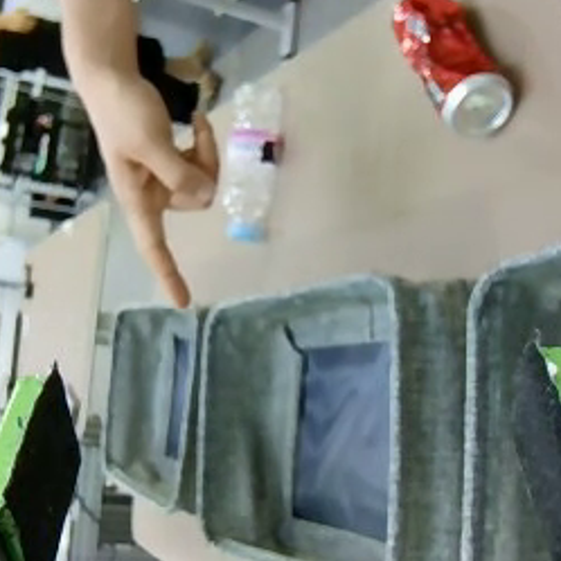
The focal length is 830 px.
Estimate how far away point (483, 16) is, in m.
0.598
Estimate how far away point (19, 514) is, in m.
0.112
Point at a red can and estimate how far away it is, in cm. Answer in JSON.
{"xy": [472, 95], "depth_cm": 53.1}
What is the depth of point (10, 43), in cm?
296.2
